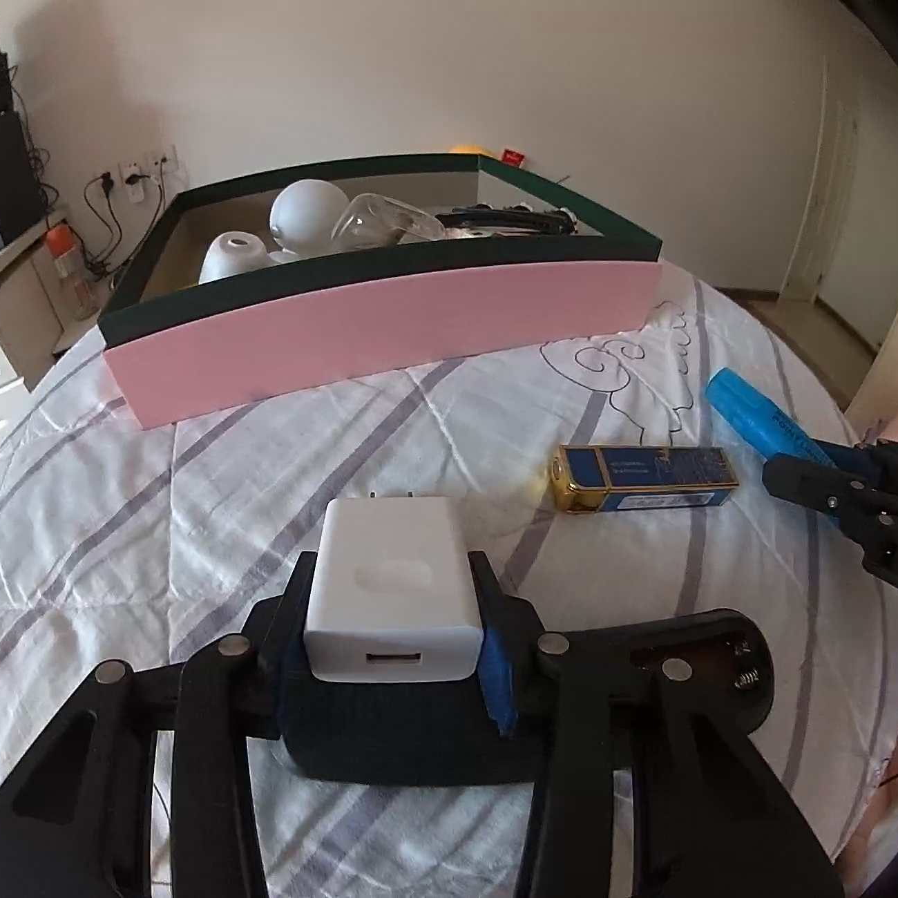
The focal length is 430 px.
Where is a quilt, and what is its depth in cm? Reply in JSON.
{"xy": [123, 497], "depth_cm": 14.2}
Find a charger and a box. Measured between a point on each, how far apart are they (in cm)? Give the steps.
Charger: pixel (389, 588), depth ≈ 9.2 cm
Box: pixel (385, 325), depth ≈ 17.0 cm
Offset in the image plane ≈ 8.3 cm
Depth offset = 17.0 - 9.2 = 7.8 cm
Straight-line distance = √(offset in the image plane² + depth offset²) = √(8.3² + 7.8²) = 11.4 cm
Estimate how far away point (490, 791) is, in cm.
7.8
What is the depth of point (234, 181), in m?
0.283
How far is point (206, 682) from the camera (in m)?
0.064
